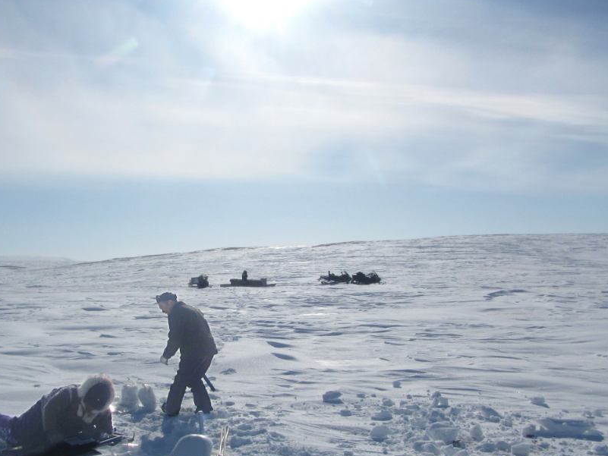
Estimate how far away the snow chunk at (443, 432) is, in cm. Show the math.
Edges: (429, 426), (457, 437)
True span ≈ 28.1 cm
Apparent span = √((457 − 429)² + (437 − 426)²) = 30 px
Focal length ≈ 530 px
Distance = focal length × true span / apparent span = 530 × 28.1 / 30 = 496.4 cm
